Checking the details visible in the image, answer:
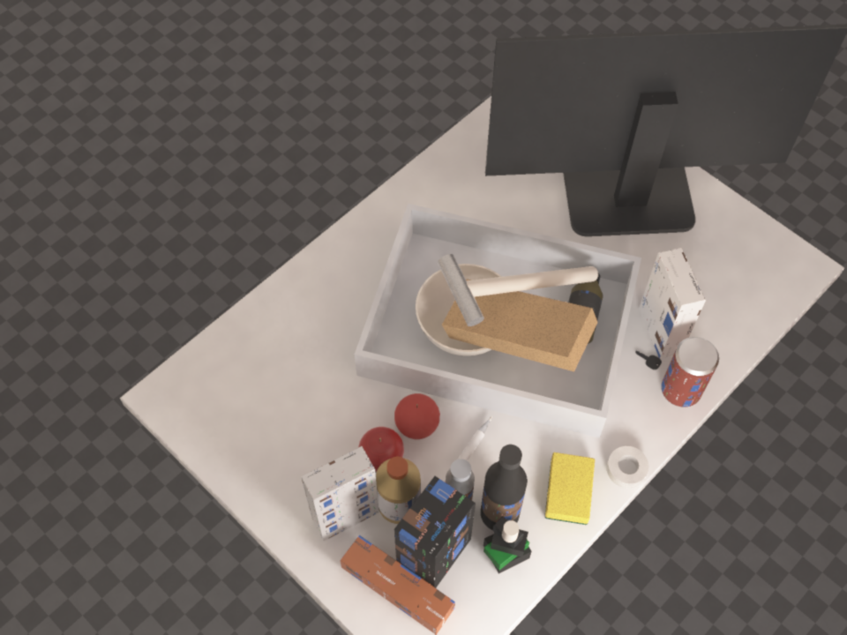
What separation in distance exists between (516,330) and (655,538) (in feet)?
3.536

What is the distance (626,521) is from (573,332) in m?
1.064

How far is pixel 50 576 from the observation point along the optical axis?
247.2 centimetres

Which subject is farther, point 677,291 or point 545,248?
point 545,248

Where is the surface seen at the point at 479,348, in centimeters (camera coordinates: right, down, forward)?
(9.1, 5.1, 175.8)

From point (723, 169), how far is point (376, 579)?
6.320ft

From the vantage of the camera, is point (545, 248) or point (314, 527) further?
point (545, 248)

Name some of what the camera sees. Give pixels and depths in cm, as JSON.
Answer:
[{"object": "marker", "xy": [475, 442], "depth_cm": 168.1}]

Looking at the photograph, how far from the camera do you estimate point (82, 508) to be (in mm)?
2552

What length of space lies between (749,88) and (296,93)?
5.771 ft

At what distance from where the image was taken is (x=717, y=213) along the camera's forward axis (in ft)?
6.273

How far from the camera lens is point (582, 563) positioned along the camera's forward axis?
2.489 meters

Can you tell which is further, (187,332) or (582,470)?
(187,332)

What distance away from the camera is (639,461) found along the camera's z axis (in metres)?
1.660

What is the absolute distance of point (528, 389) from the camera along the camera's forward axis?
5.703ft

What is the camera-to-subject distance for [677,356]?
163.7 centimetres

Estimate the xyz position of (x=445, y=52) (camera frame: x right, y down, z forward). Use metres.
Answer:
(0.065, -0.801, 3.264)

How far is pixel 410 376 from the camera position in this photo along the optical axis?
169.9cm
